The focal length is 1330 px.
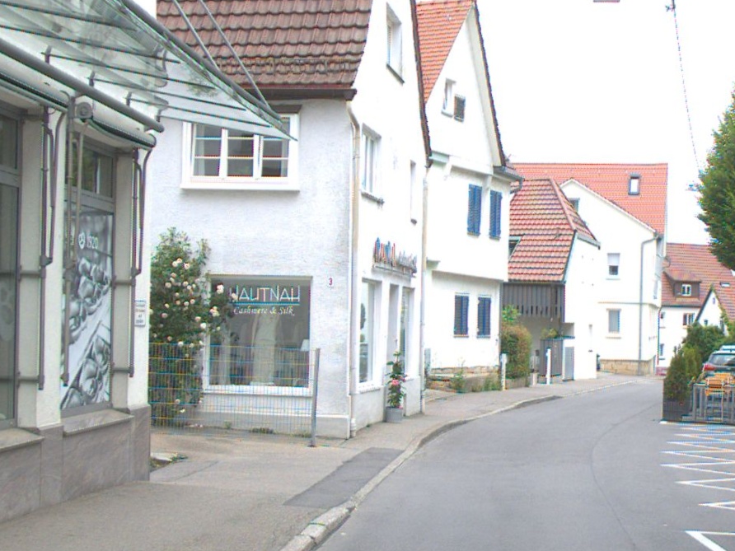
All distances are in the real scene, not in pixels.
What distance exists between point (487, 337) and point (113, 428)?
90.3 ft

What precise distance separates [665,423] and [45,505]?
57.8 ft

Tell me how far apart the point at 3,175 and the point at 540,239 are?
149ft

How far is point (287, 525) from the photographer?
1092cm

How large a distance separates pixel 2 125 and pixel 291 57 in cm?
1008

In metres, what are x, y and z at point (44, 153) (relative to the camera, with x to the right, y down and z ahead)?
(-2.56, -0.92, 10.95)

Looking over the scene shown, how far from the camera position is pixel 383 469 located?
16.3 meters

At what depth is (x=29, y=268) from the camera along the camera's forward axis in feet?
35.7

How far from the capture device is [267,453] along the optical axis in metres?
17.9

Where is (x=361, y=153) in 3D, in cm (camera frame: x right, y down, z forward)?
(-8, -175, 2026)

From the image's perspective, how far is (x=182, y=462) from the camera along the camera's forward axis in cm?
1691

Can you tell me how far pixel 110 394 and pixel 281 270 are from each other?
725 cm

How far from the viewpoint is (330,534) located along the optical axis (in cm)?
1067

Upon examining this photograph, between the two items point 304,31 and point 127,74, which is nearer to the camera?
point 127,74

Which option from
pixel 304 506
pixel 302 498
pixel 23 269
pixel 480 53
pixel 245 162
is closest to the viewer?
pixel 23 269

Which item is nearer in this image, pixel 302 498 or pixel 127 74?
pixel 127 74

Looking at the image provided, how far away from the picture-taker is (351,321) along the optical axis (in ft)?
65.6

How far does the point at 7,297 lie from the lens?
10.9 m

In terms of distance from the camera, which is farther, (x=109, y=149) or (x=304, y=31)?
(x=304, y=31)

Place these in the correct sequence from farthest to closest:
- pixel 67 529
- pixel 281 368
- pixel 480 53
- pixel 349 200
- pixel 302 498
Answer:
pixel 480 53
pixel 281 368
pixel 349 200
pixel 302 498
pixel 67 529

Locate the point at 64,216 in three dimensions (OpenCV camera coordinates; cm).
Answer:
(-250, -46, 1133)

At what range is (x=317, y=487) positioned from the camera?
14.1 m

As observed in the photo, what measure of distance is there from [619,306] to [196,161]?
54022 mm
